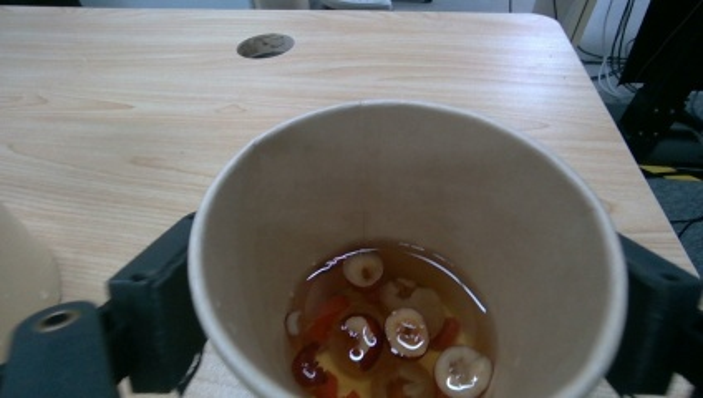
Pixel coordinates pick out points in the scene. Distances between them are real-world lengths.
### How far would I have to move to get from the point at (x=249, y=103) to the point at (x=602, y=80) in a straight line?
153.4 cm

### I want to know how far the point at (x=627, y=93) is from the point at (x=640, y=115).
27.4 cm

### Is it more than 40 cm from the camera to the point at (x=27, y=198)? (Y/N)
N

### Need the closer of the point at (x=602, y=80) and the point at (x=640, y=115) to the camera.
the point at (x=640, y=115)

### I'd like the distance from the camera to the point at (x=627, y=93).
125.2 cm

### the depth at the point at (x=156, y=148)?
21.8 cm

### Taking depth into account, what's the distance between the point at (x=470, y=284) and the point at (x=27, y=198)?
22.9 cm

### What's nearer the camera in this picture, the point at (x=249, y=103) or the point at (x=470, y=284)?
the point at (x=470, y=284)

